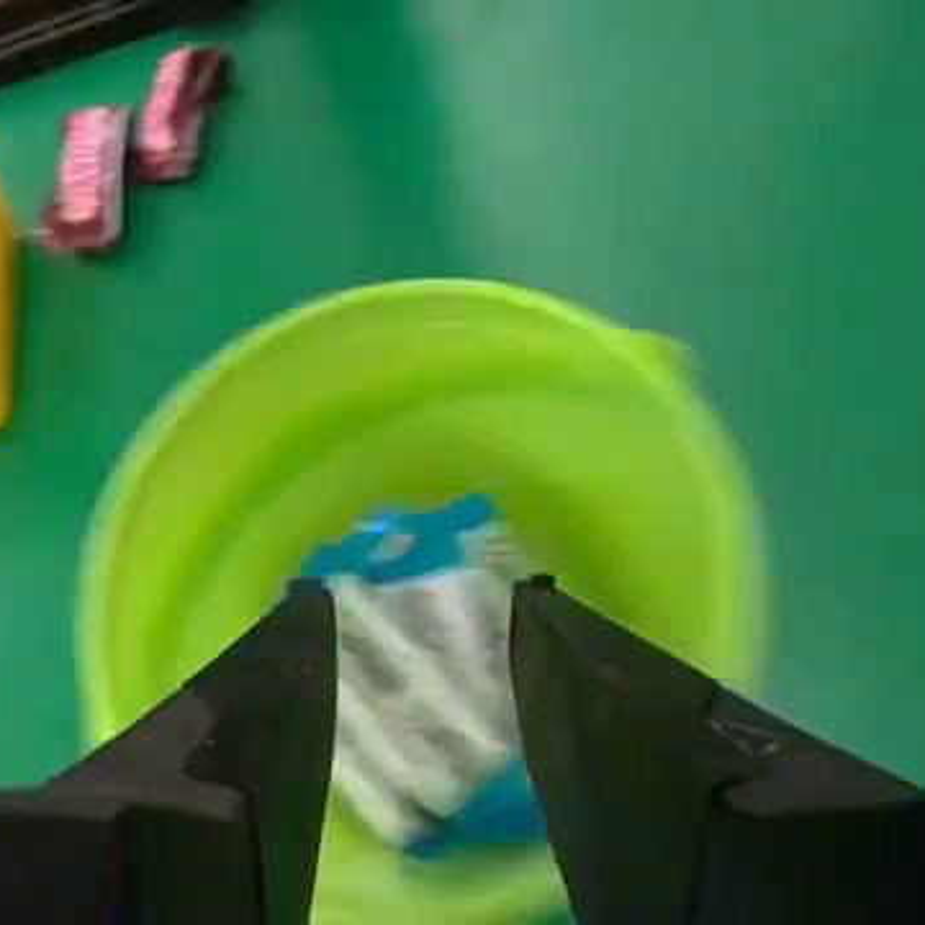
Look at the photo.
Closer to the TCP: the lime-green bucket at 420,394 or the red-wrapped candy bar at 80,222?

lime-green bucket

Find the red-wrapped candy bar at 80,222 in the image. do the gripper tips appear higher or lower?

lower

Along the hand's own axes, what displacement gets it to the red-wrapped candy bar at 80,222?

left 13.9 cm, up 3.2 cm and forward 31.4 cm

